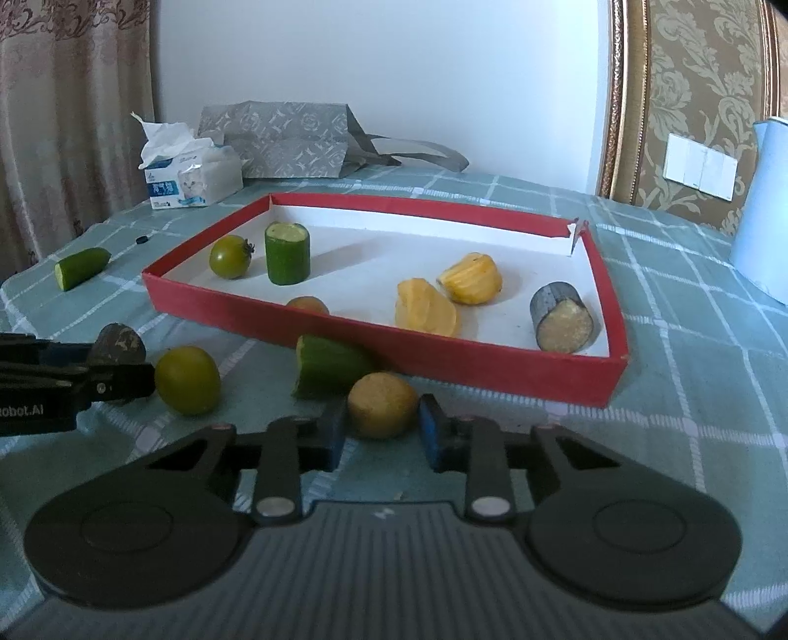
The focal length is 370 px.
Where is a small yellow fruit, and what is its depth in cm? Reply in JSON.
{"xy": [474, 281], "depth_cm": 23.4}
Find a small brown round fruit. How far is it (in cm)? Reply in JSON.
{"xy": [381, 403], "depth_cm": 13.5}
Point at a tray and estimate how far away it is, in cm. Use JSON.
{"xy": [370, 243], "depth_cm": 32.6}
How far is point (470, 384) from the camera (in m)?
0.18
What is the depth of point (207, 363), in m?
0.17
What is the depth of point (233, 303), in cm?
20.4
